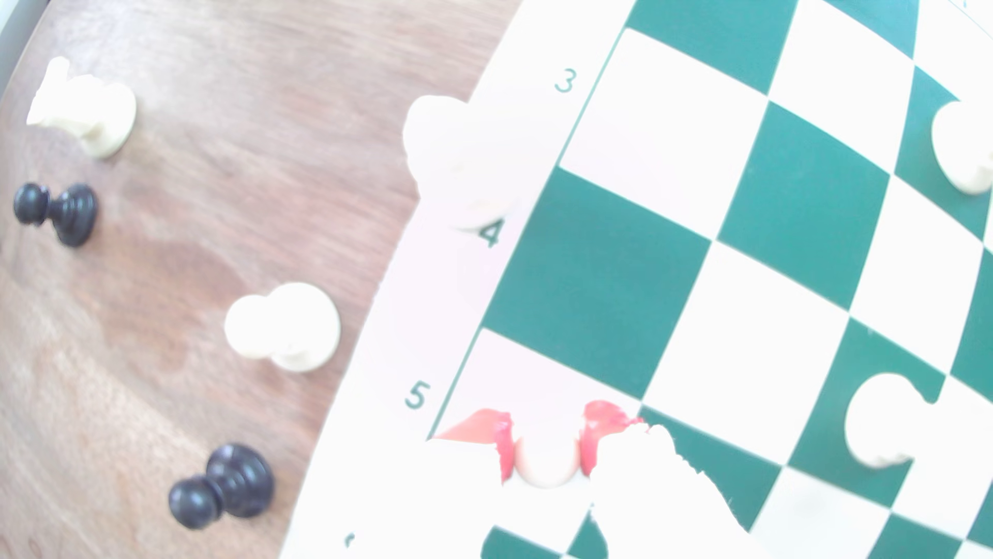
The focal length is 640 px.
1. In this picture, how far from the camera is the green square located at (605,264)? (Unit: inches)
5.1
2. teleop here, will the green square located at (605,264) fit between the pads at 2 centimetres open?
no
